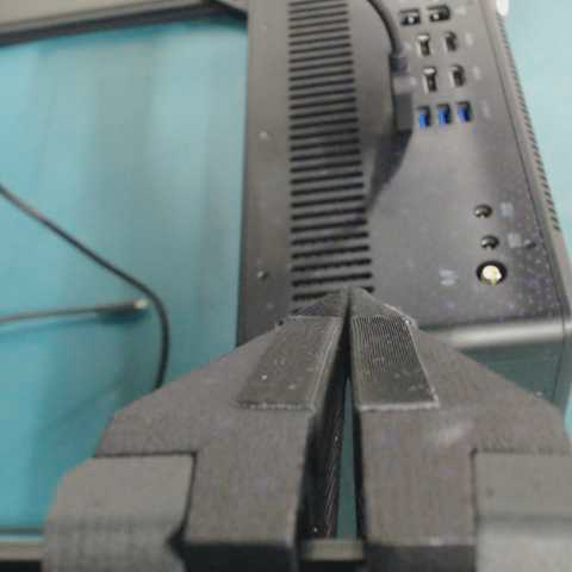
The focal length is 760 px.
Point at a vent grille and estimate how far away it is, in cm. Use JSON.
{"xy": [329, 223], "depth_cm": 28.1}
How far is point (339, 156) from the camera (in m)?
0.30
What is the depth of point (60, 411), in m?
0.47
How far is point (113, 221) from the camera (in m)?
0.56
